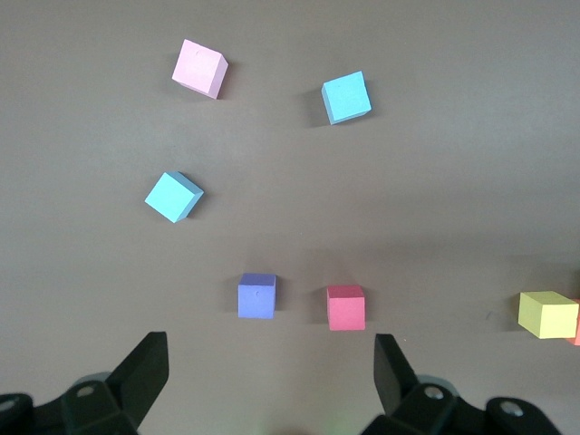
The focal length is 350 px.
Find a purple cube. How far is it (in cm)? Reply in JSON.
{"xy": [256, 295], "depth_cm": 59.6}
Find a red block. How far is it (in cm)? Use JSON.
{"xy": [344, 307], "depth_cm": 59.4}
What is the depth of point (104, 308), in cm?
66.6
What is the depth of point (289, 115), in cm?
60.2
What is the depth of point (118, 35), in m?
0.584
